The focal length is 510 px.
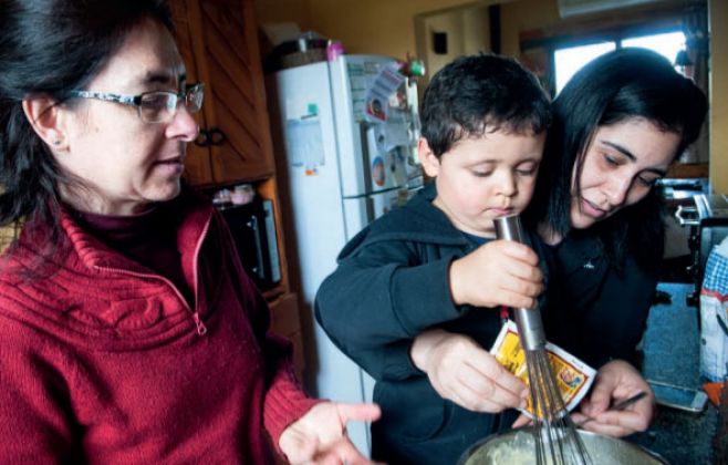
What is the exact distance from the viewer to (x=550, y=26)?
5.38 m

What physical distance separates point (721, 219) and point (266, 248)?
1569 millimetres

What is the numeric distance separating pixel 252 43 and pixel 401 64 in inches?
29.3

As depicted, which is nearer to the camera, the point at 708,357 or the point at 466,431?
the point at 466,431

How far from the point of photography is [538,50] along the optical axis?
18.0 ft

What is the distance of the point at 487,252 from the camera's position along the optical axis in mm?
507

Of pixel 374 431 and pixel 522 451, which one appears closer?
pixel 522 451

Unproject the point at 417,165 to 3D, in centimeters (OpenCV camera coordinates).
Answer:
(28, -35, 269)

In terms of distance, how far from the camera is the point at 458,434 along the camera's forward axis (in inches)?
28.3

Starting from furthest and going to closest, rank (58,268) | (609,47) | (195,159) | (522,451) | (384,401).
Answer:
(609,47), (195,159), (384,401), (58,268), (522,451)

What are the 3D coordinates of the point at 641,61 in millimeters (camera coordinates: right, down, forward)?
(397, -245, 727)

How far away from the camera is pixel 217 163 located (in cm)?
193

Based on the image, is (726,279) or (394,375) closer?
(394,375)

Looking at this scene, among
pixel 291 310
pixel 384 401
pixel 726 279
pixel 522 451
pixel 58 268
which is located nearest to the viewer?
pixel 522 451

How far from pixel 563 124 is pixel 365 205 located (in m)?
1.49

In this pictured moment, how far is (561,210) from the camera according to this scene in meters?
0.78

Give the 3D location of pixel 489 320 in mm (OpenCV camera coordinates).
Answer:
(181, 127, 733)

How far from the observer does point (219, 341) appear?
0.78 m

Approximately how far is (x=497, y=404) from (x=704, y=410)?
60 cm

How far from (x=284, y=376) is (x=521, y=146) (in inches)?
21.6

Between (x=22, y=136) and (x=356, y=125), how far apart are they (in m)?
1.57

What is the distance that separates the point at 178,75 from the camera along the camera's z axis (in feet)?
2.41

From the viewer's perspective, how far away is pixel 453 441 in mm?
719
